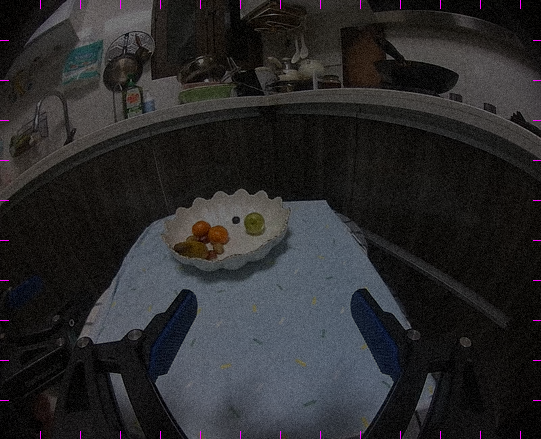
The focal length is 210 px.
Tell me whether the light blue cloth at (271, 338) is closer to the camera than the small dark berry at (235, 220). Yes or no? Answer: yes
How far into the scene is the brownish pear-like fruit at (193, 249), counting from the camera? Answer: 37.0 cm from the camera.
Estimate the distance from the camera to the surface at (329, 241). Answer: It's roughly 44.9 cm from the lens.
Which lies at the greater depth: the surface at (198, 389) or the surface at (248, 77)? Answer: I think the surface at (248, 77).
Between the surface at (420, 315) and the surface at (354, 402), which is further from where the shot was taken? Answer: I'd go with the surface at (420, 315).
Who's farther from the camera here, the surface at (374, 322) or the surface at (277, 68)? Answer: That's the surface at (277, 68).
